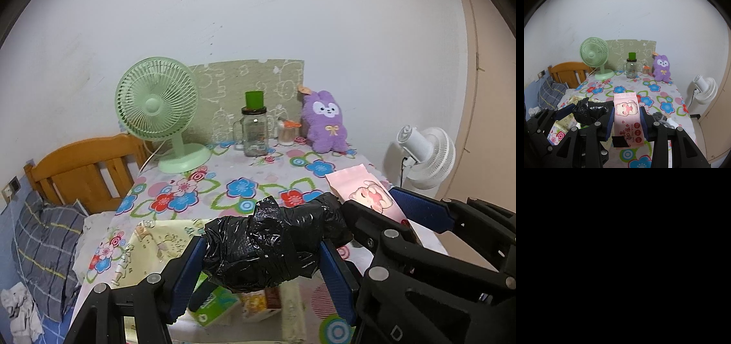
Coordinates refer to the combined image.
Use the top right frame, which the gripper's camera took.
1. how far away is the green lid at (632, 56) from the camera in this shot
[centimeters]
~50.3 cm.
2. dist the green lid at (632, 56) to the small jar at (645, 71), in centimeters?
~16.6 cm.
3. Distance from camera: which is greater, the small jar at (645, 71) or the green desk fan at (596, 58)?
The small jar.
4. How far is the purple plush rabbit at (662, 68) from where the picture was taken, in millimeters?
~518 mm.
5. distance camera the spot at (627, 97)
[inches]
~5.2 in.
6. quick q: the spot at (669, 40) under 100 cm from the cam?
Yes.
